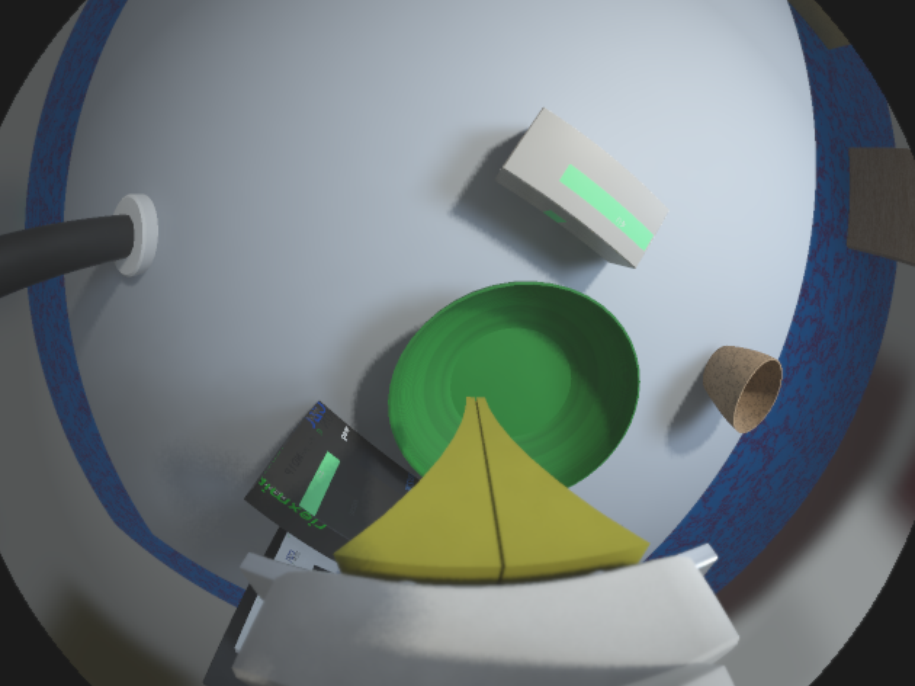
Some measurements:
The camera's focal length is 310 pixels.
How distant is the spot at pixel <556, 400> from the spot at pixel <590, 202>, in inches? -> 6.0in
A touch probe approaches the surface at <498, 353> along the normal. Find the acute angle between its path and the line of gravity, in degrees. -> 0 degrees
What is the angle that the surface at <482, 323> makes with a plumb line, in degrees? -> 60 degrees
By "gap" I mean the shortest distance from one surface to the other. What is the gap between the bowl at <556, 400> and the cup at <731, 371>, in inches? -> 4.2in
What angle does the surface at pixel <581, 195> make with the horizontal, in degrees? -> 0 degrees
